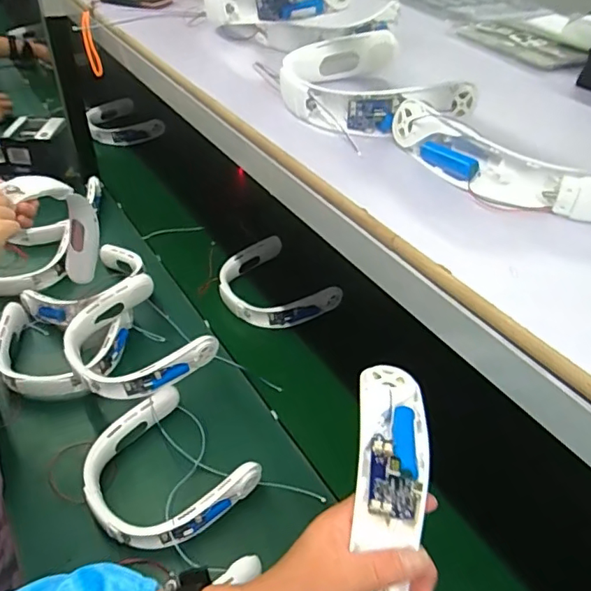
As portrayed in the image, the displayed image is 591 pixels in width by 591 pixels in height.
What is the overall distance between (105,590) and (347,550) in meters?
0.16

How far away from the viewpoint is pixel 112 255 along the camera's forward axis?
1104 millimetres

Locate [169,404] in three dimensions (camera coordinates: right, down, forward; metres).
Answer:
(-0.206, 0.178, 0.867)

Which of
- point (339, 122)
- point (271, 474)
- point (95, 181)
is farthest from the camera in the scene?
point (95, 181)

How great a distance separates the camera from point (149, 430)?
2.796 ft

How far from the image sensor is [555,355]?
357mm

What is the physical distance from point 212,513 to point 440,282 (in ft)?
1.64

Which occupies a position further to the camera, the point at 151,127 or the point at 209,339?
the point at 151,127

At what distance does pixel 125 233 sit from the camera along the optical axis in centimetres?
129.8

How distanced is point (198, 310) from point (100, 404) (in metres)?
0.31

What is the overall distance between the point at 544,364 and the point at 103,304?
757 millimetres

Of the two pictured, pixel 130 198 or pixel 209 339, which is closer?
pixel 209 339

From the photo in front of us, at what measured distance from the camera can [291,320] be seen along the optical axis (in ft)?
3.46

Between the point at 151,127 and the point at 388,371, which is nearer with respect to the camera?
the point at 388,371

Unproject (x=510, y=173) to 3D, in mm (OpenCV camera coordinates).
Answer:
(196, -111, 485)

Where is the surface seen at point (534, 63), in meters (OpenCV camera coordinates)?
(0.360, -0.349, 0.800)

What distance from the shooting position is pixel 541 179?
0.48 meters

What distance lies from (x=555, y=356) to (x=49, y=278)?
101.4 cm

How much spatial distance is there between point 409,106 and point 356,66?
0.694 feet

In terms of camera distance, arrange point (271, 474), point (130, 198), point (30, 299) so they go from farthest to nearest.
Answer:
point (130, 198) > point (30, 299) > point (271, 474)

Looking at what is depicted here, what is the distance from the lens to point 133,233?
1289 mm

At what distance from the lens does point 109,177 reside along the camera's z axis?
1591mm

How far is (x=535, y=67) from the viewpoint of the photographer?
78.8cm
